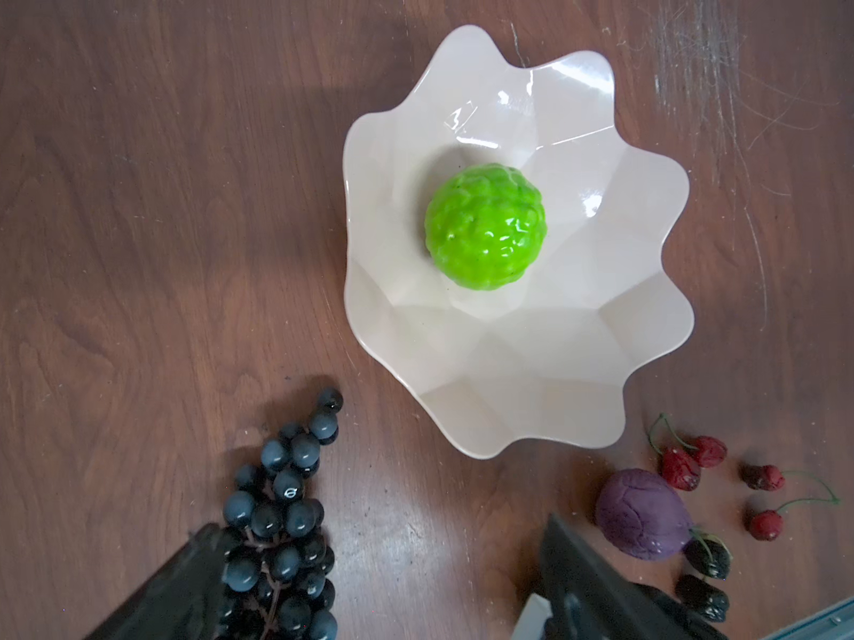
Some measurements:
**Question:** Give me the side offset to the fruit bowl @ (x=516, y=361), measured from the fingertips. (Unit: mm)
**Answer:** The left-right offset of the fruit bowl @ (x=516, y=361) with respect to the end effector is 94 millimeters to the right.

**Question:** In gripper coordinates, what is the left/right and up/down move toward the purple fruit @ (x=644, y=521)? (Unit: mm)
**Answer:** The in-plane displacement from the gripper axis to the purple fruit @ (x=644, y=521) amounts to 191 millimeters to the right and 145 millimeters down.

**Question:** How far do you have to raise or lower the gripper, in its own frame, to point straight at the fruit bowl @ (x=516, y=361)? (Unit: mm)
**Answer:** The up/down move of the end effector in its own frame that lines it up with the fruit bowl @ (x=516, y=361) is 44 millimeters down.

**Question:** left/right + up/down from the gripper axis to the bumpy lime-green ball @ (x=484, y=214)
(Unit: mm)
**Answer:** To center the bumpy lime-green ball @ (x=484, y=214) on the tool axis, the gripper moves 64 millimeters to the right and 47 millimeters up.

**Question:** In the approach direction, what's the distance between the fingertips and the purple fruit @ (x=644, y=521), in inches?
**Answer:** The forward offset of the purple fruit @ (x=644, y=521) from the gripper's fingertips along the approach axis is 4.4 inches.

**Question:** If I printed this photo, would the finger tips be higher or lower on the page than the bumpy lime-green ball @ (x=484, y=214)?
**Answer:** The finger tips are lower in the photo.

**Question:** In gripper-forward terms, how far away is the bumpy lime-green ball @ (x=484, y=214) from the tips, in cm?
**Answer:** Depth-wise, along the approach, the bumpy lime-green ball @ (x=484, y=214) lies in front of the fingers by 17.0 centimeters.

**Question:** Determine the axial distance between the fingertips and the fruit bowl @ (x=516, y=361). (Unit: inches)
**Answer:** Moving straight along its axis, the tool tip reaches the level of the fruit bowl @ (x=516, y=361) after 6.1 inches.

